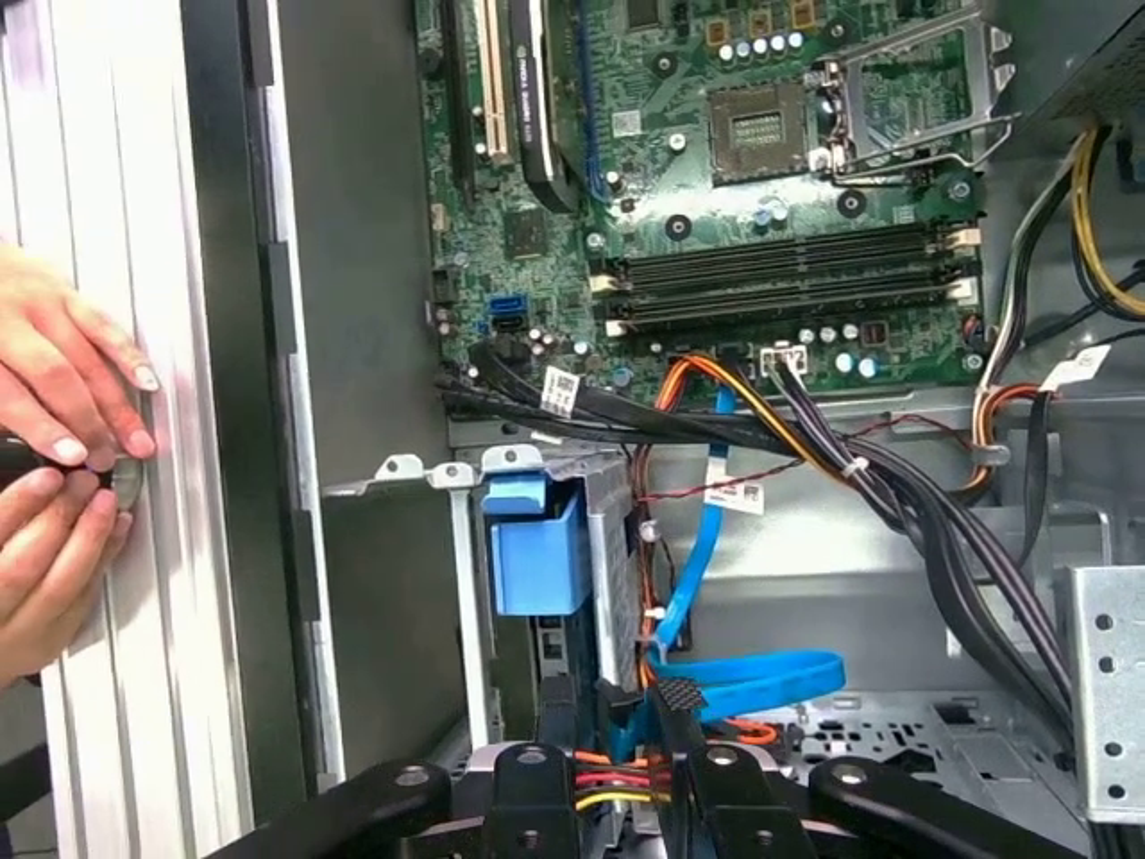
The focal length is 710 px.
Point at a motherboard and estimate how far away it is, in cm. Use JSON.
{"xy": [737, 179], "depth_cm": 31.5}
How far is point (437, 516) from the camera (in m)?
0.34
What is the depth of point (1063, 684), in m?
0.20
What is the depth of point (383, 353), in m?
0.28
